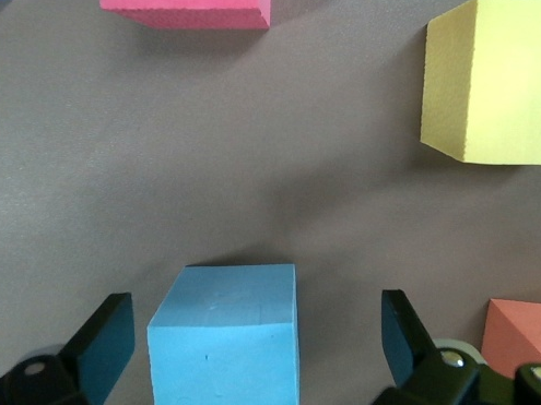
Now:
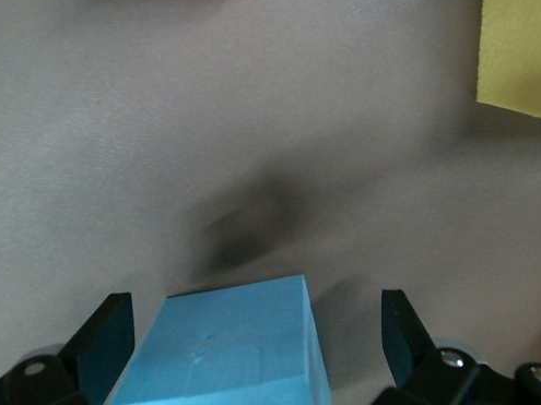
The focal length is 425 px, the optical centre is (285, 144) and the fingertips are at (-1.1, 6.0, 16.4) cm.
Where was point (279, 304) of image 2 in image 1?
[274, 280]
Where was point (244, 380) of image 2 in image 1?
[248, 321]
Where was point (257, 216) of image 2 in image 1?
[255, 219]
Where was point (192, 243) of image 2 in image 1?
[203, 239]
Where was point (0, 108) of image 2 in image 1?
[64, 129]
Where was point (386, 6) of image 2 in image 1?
[355, 69]
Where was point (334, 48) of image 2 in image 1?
[316, 98]
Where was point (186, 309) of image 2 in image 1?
[201, 275]
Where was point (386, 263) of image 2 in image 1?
[350, 261]
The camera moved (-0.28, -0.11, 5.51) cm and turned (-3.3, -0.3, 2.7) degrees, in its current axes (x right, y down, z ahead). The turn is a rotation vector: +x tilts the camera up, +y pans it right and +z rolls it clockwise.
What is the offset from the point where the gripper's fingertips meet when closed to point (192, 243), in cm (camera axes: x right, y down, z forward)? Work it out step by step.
Match in image 1: (203, 239)
Lens distortion: small
With the camera's turn undone = (203, 239) rotated by (3.3, 0.3, -2.7) degrees = (210, 217)
Shift in y = 217 - 243 = -26 px
Pixels from centre = 217 - 144 = 73 px
Depth = (focal length × move down - pixels from centre × move ahead) / shift = (425 × (-0.11) - 73 × 5.51) / (-26) = (-46.75 - 402.23) / (-26) = -448.98 / (-26) = 17.3 cm
Right of the camera = (x - centre x) × depth / focal length = (192 - 285) × 17.3 / 425 = -3.8 cm
Down from the camera = (y - centre y) × depth / focal length = (243 - 144) × 17.3 / 425 = 4.0 cm
Offset = (right, down, depth) - fingertips = (-3.8, 4.0, 17.3) - (-1.1, 6.0, 16.4) = (-2.7, -2.0, 0.9) cm
Would the fingertips close on that exact spot? no
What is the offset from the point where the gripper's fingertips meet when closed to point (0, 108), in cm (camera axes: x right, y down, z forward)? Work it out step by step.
Match in image 1: (64, 129)
Lens distortion: small
With the camera's turn undone = (64, 129) rotated by (3.3, 0.3, -2.7) degrees = (65, 115)
Shift in x = 65 - 0 = 65 px
Pixels from centre = 65 - 285 = -220 px
Depth = (focal length × move right - pixels from centre × move ahead) / shift = (425 × (-0.28) - (-220) × 5.51) / 65 = (-119 - (-1212.2)) / 65 = 1093.2 / 65 = 16.8 cm
Right of the camera ≈ -11.4 cm
Down from the camera ≈ -1.5 cm
Offset = (right, down, depth) - fingertips = (-11.4, -1.5, 16.8) - (-1.1, 6.0, 16.4) = (-10.3, -7.5, 0.4) cm
Would the fingertips close on that exact spot? no
